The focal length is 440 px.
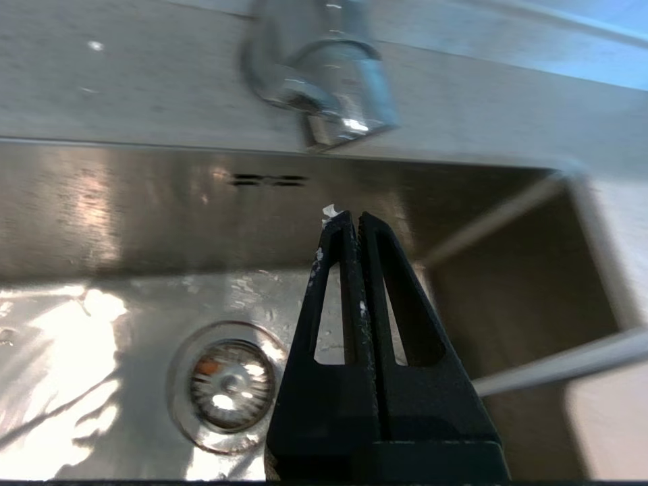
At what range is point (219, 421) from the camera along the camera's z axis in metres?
0.40

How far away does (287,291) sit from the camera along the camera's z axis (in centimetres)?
46.7

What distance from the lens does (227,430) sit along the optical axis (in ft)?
1.31

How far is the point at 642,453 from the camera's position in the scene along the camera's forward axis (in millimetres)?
246

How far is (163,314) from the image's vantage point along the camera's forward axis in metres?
0.43

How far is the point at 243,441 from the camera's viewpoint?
15.87 inches

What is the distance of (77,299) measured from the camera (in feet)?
1.34

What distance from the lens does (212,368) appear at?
410 mm

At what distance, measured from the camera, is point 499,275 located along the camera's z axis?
1.436ft
